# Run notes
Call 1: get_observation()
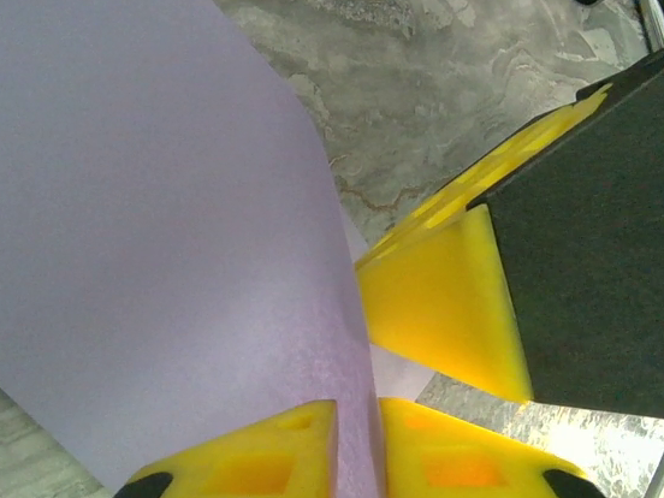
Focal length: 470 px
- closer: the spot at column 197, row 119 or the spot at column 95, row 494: the spot at column 95, row 494
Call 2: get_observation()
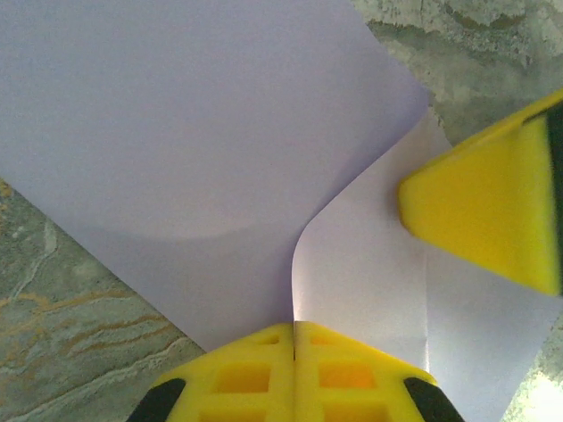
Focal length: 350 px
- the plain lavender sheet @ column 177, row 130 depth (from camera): 8.5 centimeters
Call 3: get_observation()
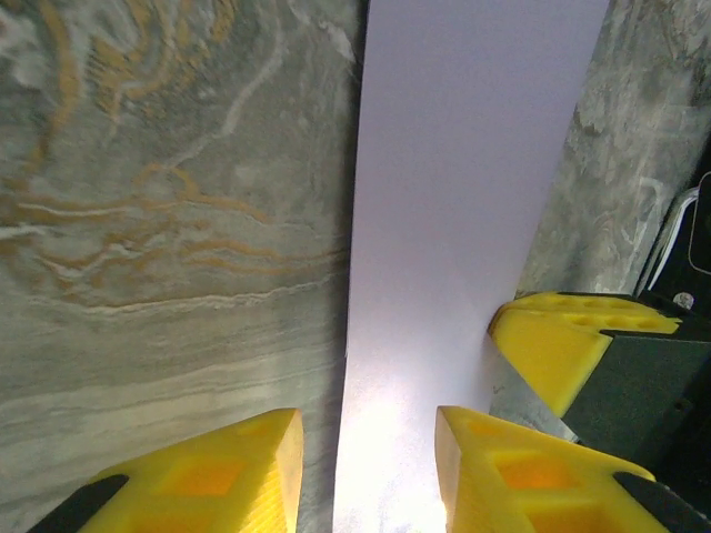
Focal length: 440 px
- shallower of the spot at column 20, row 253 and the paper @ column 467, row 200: the spot at column 20, row 253
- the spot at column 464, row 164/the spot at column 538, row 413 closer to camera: the spot at column 464, row 164
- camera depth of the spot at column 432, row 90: 10.6 centimeters
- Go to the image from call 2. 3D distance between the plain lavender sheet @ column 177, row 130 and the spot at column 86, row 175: 2.3 centimeters
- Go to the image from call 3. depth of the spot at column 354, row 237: 10.5 centimeters
